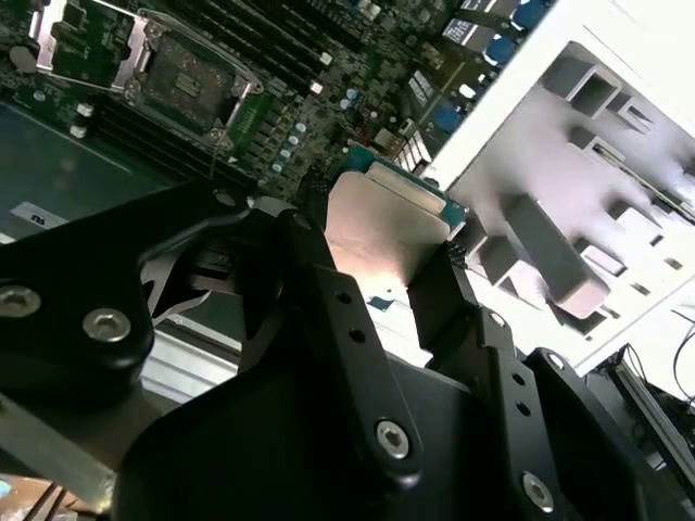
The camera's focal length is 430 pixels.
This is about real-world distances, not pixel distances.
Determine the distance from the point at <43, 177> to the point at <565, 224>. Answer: about 44 cm
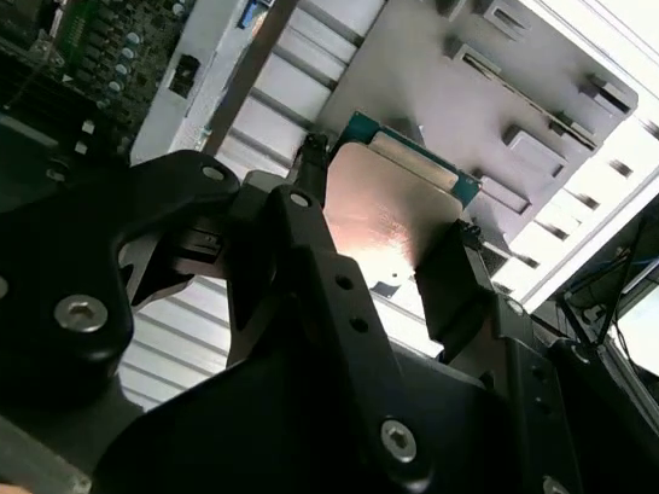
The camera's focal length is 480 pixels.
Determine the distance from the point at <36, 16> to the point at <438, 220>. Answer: about 36 cm
